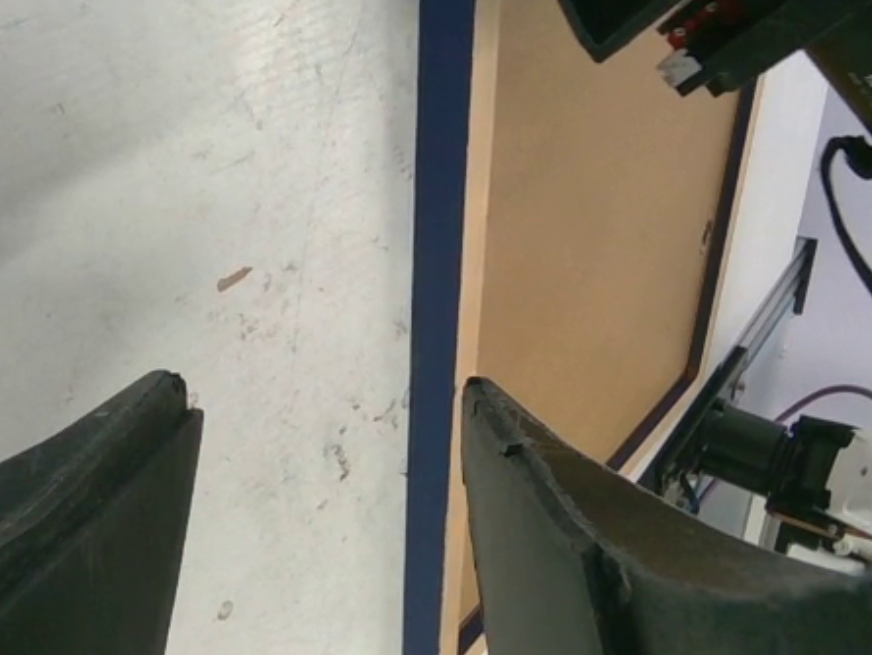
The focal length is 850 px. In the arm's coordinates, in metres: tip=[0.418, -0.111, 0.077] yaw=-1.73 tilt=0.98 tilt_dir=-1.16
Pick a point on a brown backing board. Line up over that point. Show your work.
Brown backing board: at (602, 155)
Spot straight below the gripper: (90, 289)
Error right in the picture ~ 0.257 m
Error up in the picture ~ -0.021 m (measured in the arm's xy plane; from this camera angle, the point appears above the landing spot)
Picture right, in the arm's axes = (cos(yaw), sin(yaw)) = (cos(-1.73), sin(-1.73)) = (-0.159, -0.987)
Picture up, in the arm's axes = (-sin(yaw), cos(yaw)) = (0.987, -0.159)
Move = error right * picture right + error up * picture up = 0.257 * (-0.159, -0.987) + (-0.021) * (0.987, -0.159) = (-0.062, -0.250) m
New position = tip + move = (0.418, -0.111) + (-0.062, -0.250) = (0.356, -0.361) m
Length of the move = sqrt((-0.062)**2 + (-0.250)**2) = 0.258 m
Lined up before moving (within 0.02 m)? 0.258 >= 0.02, so no
